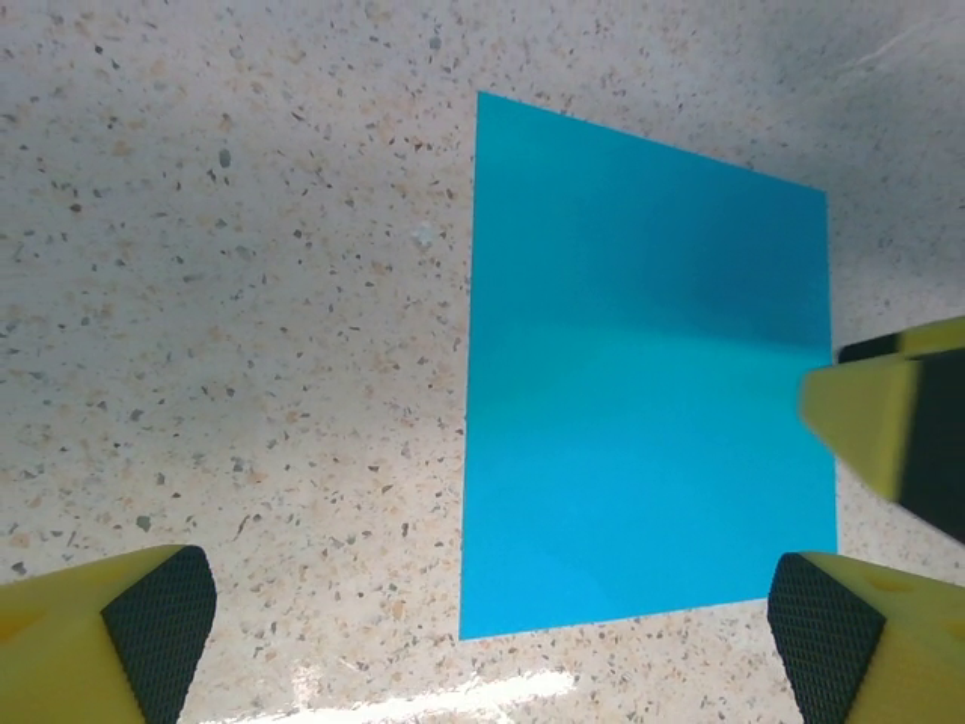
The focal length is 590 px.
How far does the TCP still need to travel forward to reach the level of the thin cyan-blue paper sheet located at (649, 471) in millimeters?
118 mm.
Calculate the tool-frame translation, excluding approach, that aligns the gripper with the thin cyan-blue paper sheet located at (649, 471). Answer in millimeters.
61 mm to the right, 69 mm down.
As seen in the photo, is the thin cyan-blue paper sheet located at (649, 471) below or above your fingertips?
Above.
